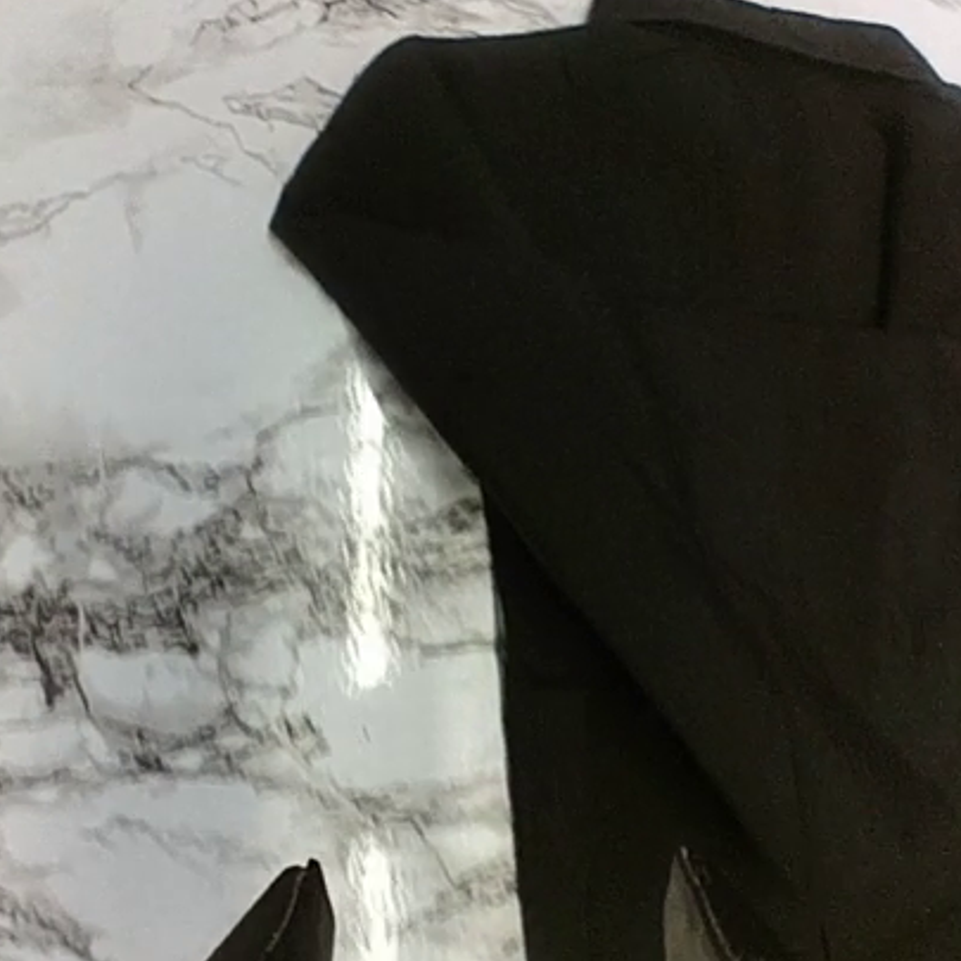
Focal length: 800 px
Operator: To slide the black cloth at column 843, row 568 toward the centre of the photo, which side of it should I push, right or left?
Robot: right
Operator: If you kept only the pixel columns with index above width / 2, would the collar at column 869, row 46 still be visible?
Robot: yes
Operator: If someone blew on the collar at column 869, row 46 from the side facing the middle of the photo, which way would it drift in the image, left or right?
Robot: right
